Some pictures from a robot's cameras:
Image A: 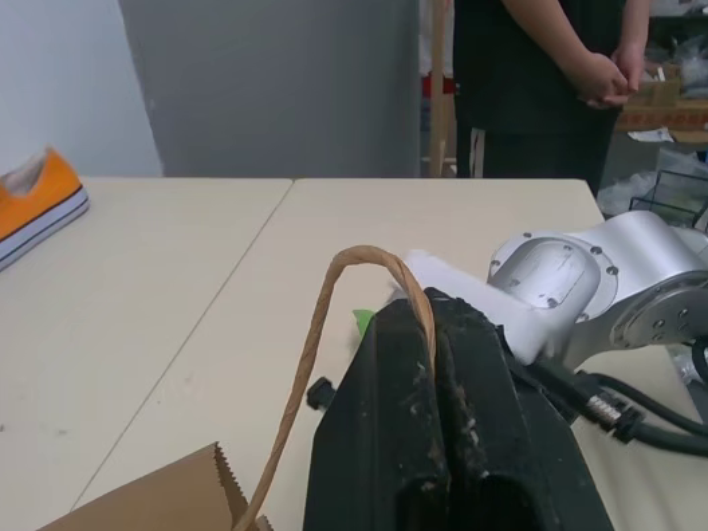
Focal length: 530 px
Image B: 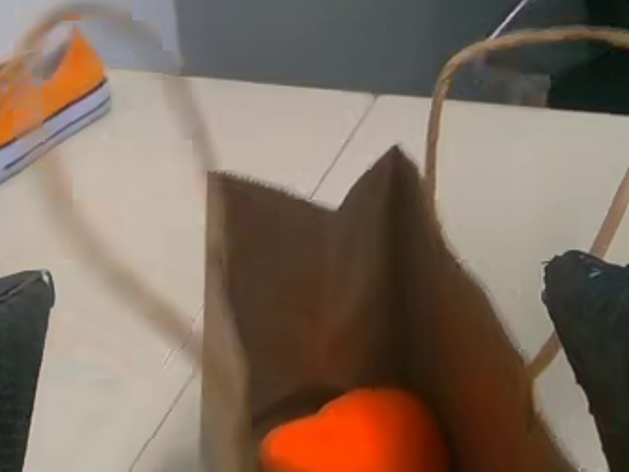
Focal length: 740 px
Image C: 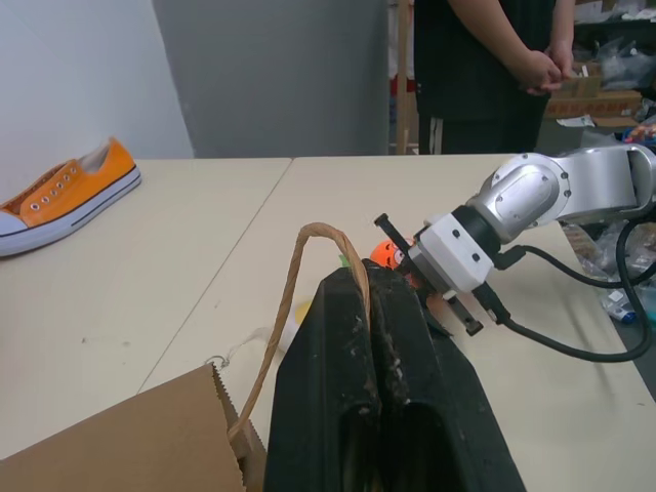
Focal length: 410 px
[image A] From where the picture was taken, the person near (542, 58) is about 86.9 centimeters away.
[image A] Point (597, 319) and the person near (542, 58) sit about 78.0 centimeters from each other.
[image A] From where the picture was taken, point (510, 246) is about 24.5 centimeters away.
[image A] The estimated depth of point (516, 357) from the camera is 19.7 centimeters.
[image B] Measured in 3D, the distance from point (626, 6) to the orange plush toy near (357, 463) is 18.0 centimeters.
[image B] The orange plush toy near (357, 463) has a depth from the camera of 26.6 centimeters.
